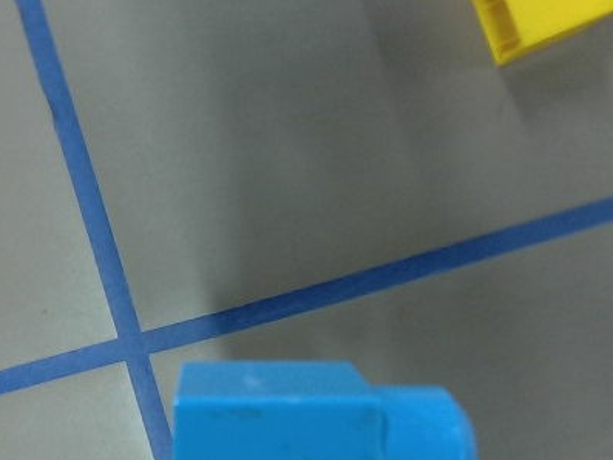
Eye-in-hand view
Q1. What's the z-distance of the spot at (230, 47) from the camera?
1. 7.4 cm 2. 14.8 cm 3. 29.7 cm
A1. 3. 29.7 cm

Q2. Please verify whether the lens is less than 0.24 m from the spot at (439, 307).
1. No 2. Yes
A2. 1. No

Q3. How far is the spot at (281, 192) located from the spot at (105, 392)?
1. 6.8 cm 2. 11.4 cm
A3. 2. 11.4 cm

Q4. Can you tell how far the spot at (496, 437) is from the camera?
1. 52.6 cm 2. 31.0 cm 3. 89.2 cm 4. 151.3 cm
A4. 2. 31.0 cm

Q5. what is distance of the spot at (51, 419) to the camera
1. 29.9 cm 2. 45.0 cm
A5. 1. 29.9 cm

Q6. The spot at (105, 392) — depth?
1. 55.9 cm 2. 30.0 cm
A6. 2. 30.0 cm

